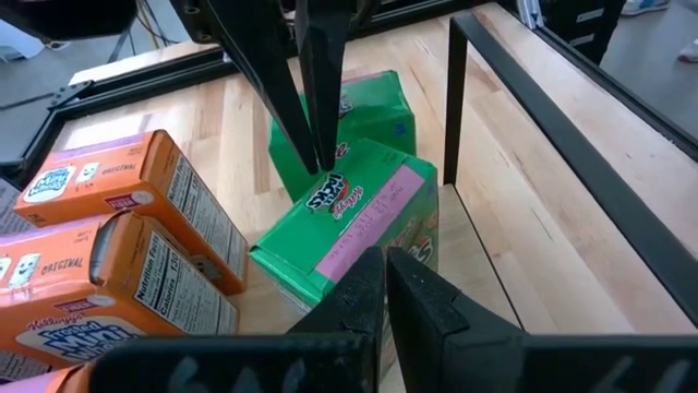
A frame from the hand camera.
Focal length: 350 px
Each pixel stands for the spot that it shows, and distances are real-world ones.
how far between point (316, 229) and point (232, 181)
306 mm
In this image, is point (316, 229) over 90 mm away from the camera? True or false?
True
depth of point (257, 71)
123 mm
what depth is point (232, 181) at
407 mm
